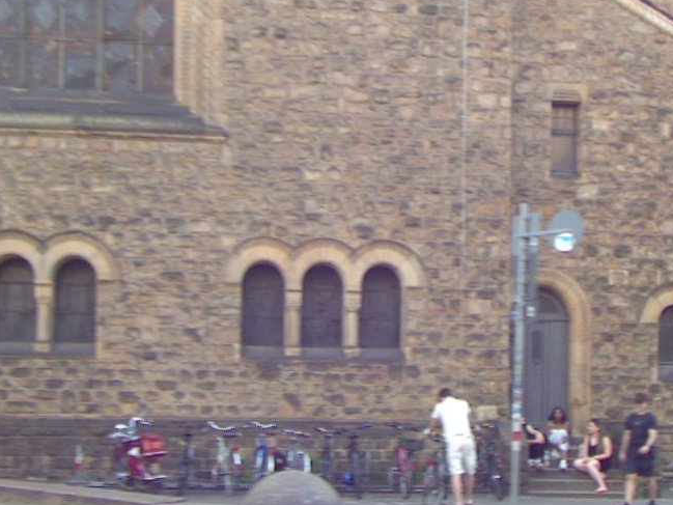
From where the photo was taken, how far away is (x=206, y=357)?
17331 millimetres

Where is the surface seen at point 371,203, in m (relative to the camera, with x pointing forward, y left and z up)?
(18.09, -0.62, 0.79)

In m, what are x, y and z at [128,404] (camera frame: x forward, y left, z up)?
(17.12, 3.54, -2.47)

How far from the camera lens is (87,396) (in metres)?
17.1

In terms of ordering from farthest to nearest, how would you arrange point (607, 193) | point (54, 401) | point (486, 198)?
1. point (607, 193)
2. point (486, 198)
3. point (54, 401)

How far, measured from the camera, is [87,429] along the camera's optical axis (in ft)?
55.4

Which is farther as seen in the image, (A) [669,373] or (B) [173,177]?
(A) [669,373]

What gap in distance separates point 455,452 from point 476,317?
413cm

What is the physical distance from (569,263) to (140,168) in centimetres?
808

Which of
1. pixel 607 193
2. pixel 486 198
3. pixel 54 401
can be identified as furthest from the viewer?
pixel 607 193

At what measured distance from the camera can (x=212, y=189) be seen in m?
17.8

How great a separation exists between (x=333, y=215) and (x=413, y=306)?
6.72 ft

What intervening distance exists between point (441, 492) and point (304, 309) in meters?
4.63

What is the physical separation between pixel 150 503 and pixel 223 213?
642 cm

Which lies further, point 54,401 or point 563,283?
point 563,283

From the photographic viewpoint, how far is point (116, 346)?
56.4ft

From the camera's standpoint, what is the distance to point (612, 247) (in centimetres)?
1955

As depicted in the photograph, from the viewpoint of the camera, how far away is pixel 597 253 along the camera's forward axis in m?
19.5

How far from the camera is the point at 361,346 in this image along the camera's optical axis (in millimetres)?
17855

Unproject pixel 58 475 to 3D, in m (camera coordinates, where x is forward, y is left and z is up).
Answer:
(16.09, 4.49, -3.44)

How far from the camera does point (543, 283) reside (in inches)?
772

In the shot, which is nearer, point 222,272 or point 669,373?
point 222,272

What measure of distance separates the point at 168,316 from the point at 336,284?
2.99 metres
